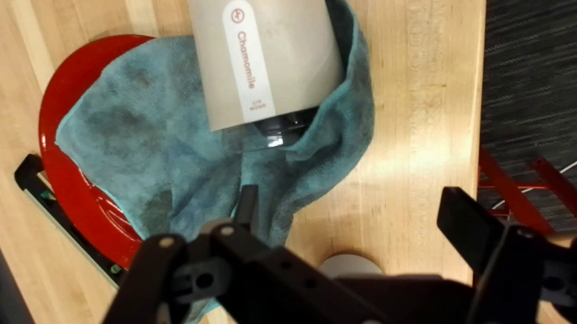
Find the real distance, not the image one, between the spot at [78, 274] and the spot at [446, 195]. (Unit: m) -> It's about 0.479 m.
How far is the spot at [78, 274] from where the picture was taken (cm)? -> I'd estimate 44.4 cm.
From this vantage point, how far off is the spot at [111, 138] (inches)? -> I'd say 12.2 in.
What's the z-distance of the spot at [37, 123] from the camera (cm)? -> 37.3 cm from the camera.
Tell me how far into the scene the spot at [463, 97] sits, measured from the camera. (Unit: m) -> I'd say 0.258 m.
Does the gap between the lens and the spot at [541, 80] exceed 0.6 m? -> Yep
